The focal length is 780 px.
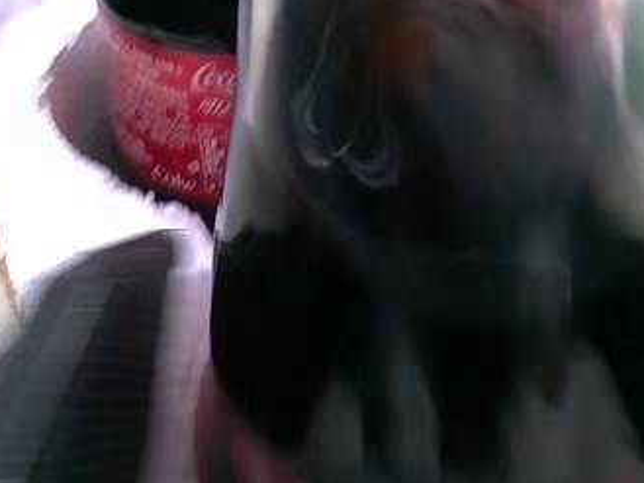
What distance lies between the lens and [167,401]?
8.5 centimetres

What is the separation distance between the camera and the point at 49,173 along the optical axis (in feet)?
0.421

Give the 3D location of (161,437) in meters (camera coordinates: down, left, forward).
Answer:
(0.021, 0.017, 0.084)

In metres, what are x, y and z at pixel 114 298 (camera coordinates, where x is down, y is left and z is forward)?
(0.006, 0.020, 0.077)

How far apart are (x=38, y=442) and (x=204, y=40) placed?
7.1 centimetres

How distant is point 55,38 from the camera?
0.507ft

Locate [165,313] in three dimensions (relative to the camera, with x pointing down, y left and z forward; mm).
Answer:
(8, 17, 84)

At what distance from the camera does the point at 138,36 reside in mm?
118

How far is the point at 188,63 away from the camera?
0.384 feet

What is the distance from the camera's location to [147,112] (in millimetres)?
126

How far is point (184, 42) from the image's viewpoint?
0.378ft

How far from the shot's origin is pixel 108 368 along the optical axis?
0.071m

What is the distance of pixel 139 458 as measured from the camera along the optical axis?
0.261 feet
